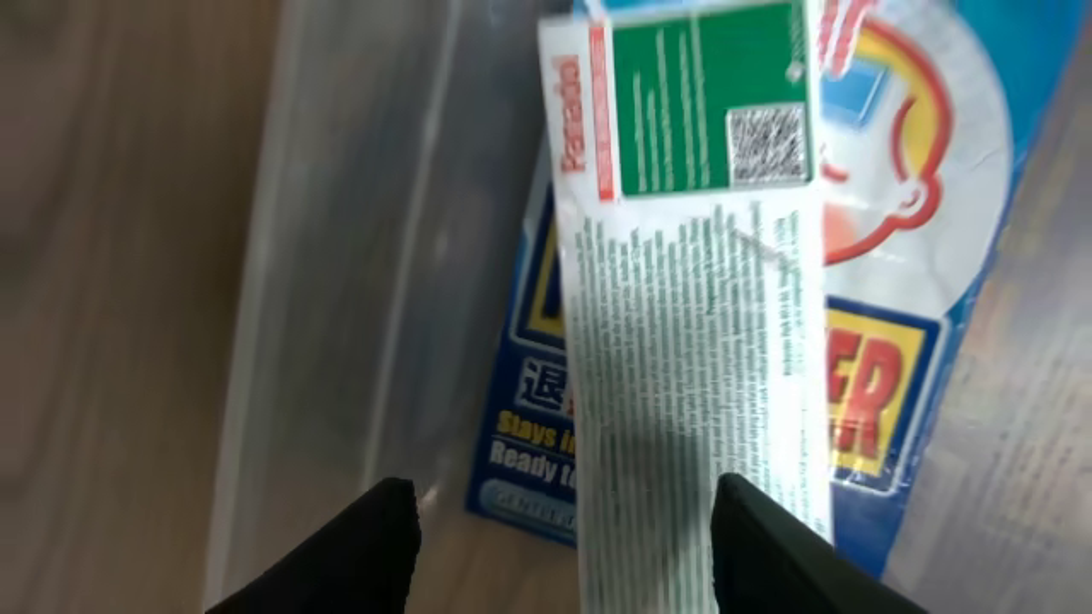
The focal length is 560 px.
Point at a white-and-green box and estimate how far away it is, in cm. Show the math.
Pixel: (685, 341)
Opposite edges: (563, 309), (823, 302)
Apparent size = √((823 - 563)² + (309 - 302)²) = 260 px
Physical size ≈ 4.7 cm
Distance from the camera = focal length × physical size / apparent size = 560 × 4.7 / 260 = 10.1 cm
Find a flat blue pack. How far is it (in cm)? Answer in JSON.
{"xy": [888, 410], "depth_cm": 12.2}
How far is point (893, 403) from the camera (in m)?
0.12
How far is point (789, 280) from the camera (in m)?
0.10
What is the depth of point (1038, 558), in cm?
14.5
